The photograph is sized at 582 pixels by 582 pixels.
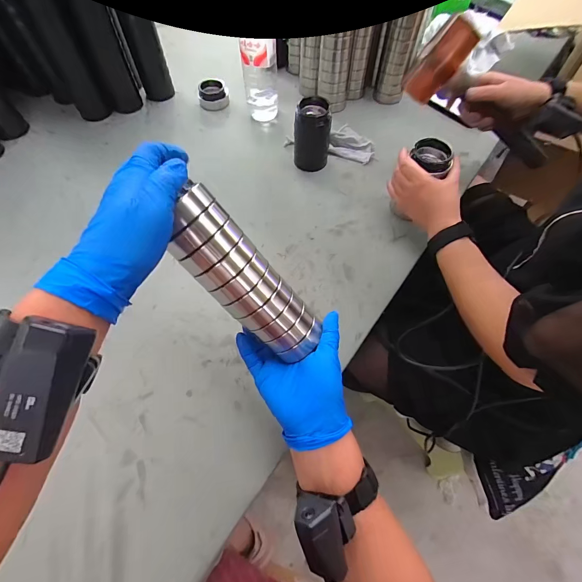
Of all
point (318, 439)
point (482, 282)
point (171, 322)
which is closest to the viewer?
point (318, 439)

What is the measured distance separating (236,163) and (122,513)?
562 mm

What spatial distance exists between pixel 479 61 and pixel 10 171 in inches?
39.30

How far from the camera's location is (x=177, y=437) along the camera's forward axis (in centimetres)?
38.6

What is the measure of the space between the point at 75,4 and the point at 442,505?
1.417m

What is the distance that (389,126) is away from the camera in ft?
2.417

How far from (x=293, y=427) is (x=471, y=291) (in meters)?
0.286

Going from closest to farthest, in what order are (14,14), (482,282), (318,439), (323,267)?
(318,439) < (482,282) < (323,267) < (14,14)

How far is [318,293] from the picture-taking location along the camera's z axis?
487 millimetres

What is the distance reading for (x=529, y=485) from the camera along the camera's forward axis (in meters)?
0.575

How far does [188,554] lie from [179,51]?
3.497ft

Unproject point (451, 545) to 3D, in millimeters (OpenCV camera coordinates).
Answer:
(449, 711, 871)

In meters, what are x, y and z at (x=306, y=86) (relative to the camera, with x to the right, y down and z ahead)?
(0.036, -0.461, 0.722)

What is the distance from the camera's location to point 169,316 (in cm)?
46.5

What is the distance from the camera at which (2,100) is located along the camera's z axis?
0.615 meters

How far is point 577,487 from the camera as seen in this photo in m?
0.903

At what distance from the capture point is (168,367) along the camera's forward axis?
0.429m

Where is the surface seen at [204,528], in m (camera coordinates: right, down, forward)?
(-0.095, 0.262, 0.345)

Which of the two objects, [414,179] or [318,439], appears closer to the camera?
[318,439]

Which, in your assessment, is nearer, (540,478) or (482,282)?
(482,282)

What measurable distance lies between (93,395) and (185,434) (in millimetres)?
123

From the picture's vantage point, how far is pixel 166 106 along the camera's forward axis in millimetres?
712

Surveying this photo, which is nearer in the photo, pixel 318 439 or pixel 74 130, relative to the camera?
pixel 318 439
